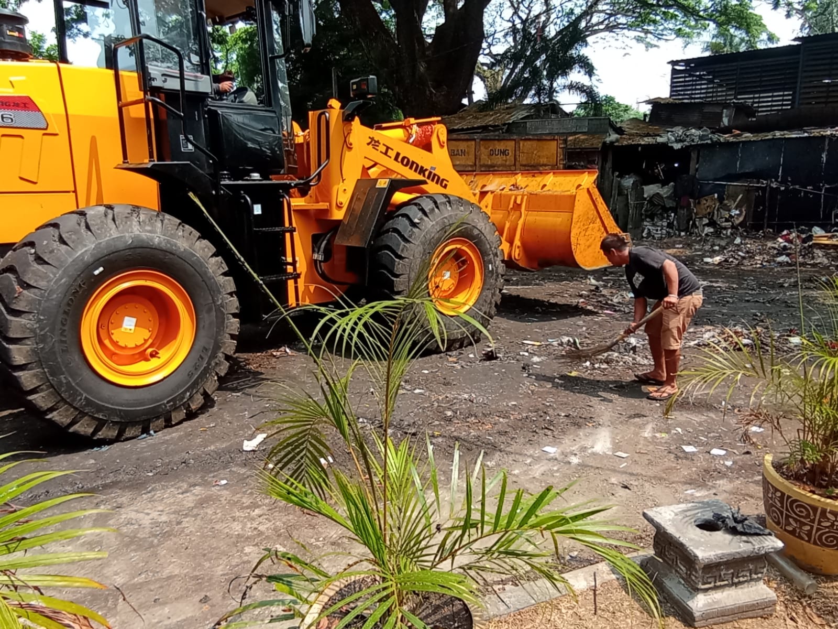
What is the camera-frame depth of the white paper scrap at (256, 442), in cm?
404.3
